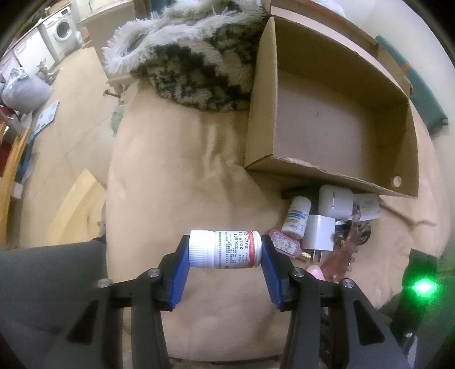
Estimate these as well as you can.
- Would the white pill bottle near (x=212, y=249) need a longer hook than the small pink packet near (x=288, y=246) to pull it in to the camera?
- No
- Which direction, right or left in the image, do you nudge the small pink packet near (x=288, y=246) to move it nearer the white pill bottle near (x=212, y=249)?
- Left
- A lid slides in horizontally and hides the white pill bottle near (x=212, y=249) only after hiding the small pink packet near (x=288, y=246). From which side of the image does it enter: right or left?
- Right
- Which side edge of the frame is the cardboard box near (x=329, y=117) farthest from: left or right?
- Left
